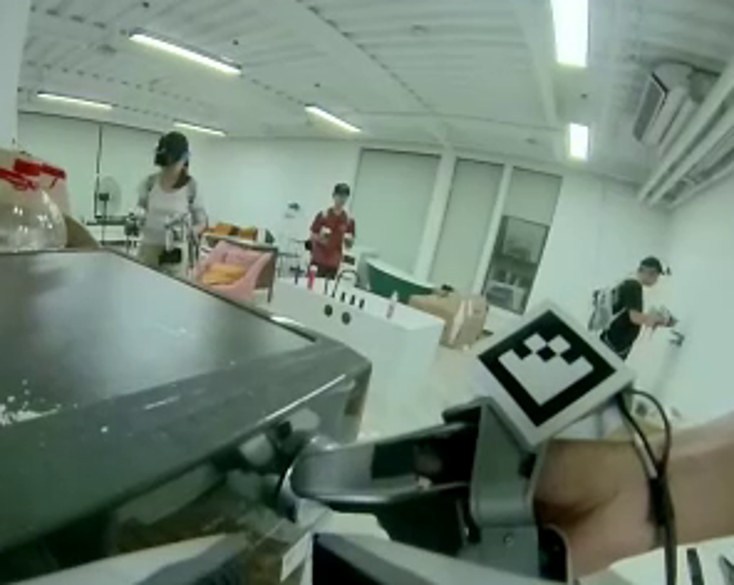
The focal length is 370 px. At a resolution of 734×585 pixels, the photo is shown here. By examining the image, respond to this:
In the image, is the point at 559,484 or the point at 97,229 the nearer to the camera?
the point at 559,484

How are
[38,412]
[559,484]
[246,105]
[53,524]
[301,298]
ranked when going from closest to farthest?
1. [53,524]
2. [38,412]
3. [559,484]
4. [301,298]
5. [246,105]

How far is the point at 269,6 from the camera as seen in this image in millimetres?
2638

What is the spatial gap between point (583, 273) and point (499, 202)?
1.58m

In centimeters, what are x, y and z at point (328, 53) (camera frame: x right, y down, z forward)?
(-28.5, -236.7, 346.4)

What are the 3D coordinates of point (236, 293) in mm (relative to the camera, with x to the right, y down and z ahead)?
(-1031, -7, 2872)

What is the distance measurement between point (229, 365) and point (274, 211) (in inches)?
232.22

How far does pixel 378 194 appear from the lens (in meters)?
5.94

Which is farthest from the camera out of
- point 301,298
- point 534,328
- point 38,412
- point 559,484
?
point 301,298

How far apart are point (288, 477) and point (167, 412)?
0.09 meters

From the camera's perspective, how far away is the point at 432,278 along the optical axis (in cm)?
603.9

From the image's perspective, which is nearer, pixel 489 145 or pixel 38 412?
pixel 38 412

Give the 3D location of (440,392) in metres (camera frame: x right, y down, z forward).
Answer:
(0.687, 0.900, 3.384)

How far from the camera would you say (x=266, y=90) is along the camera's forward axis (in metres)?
4.66

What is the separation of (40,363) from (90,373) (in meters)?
0.04

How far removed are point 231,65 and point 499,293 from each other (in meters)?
4.69

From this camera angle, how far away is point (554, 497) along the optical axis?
6.66 inches

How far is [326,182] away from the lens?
5.76 metres

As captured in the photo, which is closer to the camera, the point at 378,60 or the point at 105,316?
the point at 105,316

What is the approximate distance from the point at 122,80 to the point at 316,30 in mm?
3244

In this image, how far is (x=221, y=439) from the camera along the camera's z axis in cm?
15.8

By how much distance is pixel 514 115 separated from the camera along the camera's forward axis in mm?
4194

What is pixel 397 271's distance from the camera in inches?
225.13
